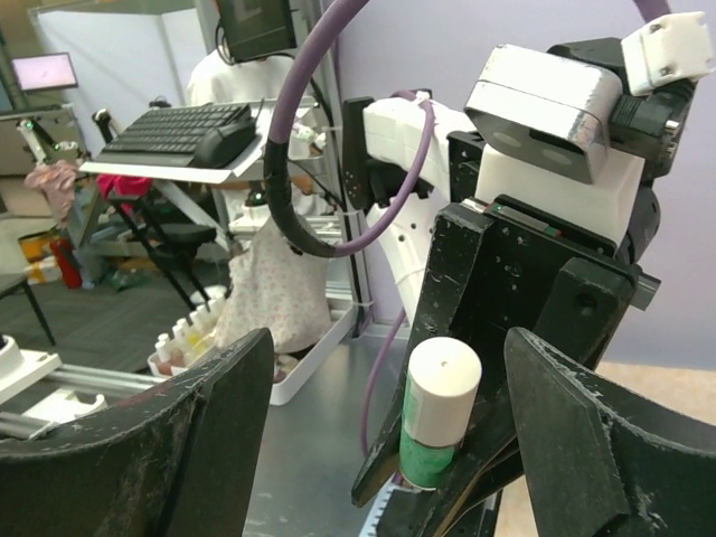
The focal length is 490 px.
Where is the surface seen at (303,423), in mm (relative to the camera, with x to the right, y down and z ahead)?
(-74, 216, 681)

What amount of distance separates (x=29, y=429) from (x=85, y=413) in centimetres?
7.0

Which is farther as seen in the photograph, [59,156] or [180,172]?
[59,156]

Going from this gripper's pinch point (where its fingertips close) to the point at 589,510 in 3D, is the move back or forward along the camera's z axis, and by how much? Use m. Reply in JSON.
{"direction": "back", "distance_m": 0.066}

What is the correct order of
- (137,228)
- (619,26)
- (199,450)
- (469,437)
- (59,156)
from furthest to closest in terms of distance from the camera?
1. (59,156)
2. (137,228)
3. (619,26)
4. (469,437)
5. (199,450)

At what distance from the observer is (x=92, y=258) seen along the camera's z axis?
3626mm

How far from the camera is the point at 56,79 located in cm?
330.8

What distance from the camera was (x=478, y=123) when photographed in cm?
16.0

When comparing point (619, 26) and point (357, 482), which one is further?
point (619, 26)

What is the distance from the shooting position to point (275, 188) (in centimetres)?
18.1

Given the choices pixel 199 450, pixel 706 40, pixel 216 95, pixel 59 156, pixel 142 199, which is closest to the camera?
pixel 199 450

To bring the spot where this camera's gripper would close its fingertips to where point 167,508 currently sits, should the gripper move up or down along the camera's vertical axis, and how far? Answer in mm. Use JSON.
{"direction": "down", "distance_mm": 18}

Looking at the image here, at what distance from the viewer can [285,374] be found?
0.744 metres

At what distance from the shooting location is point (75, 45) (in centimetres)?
328.5

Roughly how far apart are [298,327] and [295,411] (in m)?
0.131

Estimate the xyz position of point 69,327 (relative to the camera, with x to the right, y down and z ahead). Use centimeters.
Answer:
(-169.1, 34.8, 300.7)

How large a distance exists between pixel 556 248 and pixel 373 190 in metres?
0.363

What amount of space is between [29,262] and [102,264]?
685 millimetres

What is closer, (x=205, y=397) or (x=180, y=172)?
(x=205, y=397)

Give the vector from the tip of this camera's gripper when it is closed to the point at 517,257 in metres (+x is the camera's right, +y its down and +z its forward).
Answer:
(0.050, -0.026, 0.031)

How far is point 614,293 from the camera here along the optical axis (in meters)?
0.146

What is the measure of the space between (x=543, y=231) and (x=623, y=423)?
0.107 m

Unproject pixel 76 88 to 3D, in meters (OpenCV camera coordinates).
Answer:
(-1.855, -1.191, 3.380)

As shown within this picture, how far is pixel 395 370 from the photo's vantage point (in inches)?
29.68

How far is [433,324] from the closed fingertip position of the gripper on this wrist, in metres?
0.049

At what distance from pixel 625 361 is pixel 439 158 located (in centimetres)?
57.5

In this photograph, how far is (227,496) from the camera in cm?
11.0
